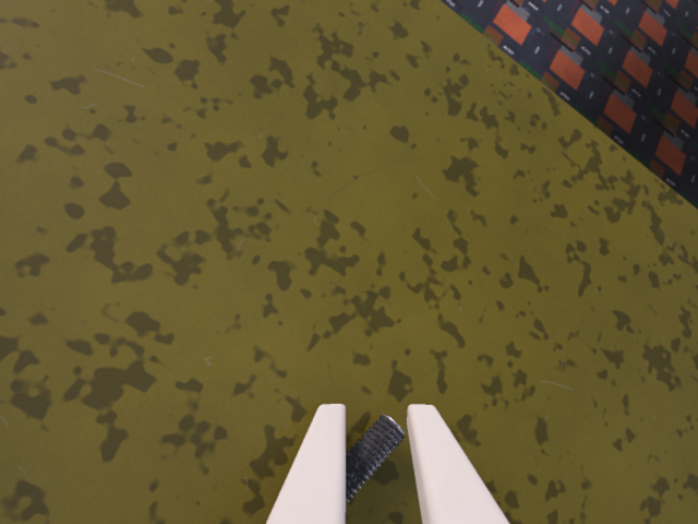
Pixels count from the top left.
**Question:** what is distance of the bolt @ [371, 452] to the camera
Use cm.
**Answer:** 13.8 cm

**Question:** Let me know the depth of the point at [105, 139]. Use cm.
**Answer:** 14.7 cm

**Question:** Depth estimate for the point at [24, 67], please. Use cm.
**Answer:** 14.5 cm

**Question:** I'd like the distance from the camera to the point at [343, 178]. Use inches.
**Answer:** 6.7 in

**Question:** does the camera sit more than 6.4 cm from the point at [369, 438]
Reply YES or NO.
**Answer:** YES

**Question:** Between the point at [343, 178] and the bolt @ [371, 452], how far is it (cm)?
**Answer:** 8.9 cm

